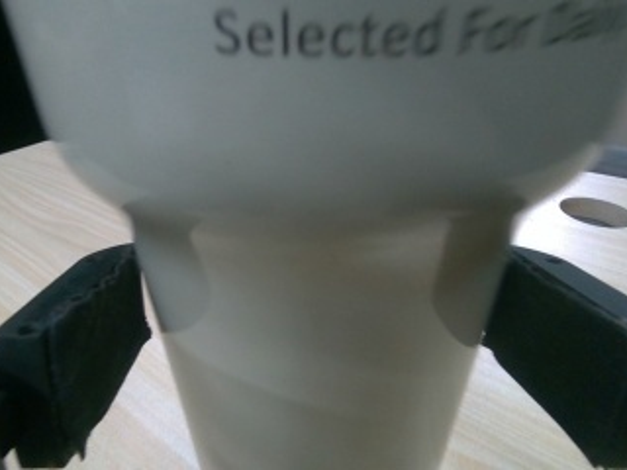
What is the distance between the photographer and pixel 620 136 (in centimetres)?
144.8

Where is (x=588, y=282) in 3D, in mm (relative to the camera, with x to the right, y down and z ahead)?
(50, 9, 81)

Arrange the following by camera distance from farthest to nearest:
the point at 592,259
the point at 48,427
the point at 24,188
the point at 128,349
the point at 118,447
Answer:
the point at 24,188
the point at 592,259
the point at 118,447
the point at 128,349
the point at 48,427

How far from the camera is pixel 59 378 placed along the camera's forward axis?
0.063 metres

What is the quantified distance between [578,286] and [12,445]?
0.097 metres

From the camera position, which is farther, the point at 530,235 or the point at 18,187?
the point at 18,187

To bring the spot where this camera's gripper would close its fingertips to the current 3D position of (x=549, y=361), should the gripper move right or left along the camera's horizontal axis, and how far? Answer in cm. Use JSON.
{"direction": "right", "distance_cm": 4.4}

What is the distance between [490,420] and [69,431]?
0.178 m

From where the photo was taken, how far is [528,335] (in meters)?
0.085

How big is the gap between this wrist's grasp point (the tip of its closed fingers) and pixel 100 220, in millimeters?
278

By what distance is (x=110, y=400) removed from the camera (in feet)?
0.254

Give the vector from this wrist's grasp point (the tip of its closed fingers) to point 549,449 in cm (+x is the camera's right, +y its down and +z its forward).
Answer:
(9.6, 8.1, 6.8)

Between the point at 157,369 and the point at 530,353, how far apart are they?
0.177 metres

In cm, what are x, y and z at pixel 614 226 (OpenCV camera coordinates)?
(23.7, -0.7, 35.6)

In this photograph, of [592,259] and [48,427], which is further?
[592,259]

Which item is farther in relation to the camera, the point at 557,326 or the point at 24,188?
the point at 24,188

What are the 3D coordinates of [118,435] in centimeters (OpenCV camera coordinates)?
(-8.4, 8.7, 17.7)

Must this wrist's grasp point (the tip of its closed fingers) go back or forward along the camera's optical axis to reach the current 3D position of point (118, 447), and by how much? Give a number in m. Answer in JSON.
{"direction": "forward", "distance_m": 0.060}

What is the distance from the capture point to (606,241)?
1.040ft

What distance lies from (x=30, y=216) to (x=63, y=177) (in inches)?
3.10

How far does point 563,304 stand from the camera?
3.07 inches

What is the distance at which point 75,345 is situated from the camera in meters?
0.066

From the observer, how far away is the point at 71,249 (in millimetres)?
295

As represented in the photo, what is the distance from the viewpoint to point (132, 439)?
0.175 m

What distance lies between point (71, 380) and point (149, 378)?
151mm

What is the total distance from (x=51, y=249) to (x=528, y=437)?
309 millimetres

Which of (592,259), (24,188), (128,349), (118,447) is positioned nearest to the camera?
(128,349)
